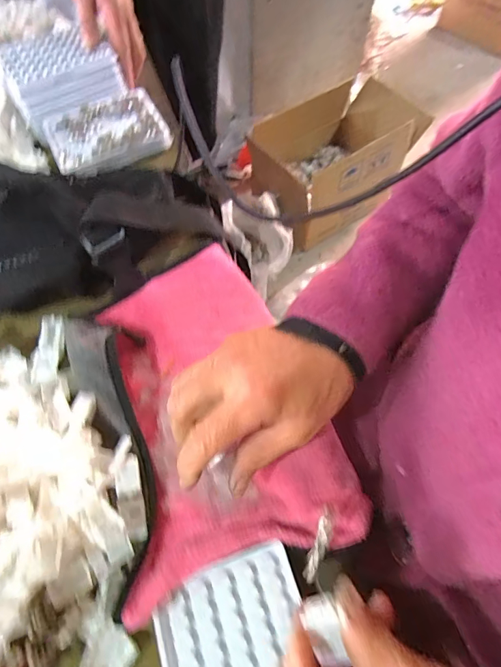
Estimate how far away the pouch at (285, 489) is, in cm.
32.7
